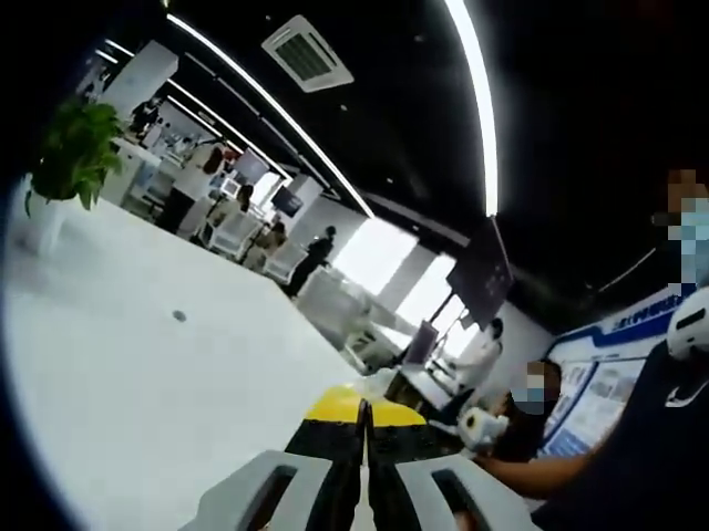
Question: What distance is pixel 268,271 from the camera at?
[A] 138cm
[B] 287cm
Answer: [B] 287cm

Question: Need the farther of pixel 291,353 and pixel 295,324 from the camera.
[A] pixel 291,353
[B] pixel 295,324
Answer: [B] pixel 295,324

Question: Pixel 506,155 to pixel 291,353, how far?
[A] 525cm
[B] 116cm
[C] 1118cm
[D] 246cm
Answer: [D] 246cm

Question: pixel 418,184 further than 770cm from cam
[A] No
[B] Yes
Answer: [A] No

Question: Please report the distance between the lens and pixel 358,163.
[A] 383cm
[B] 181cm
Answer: [A] 383cm

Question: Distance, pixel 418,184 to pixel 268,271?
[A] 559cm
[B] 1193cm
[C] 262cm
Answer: [C] 262cm

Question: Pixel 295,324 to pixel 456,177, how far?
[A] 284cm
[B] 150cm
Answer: [A] 284cm

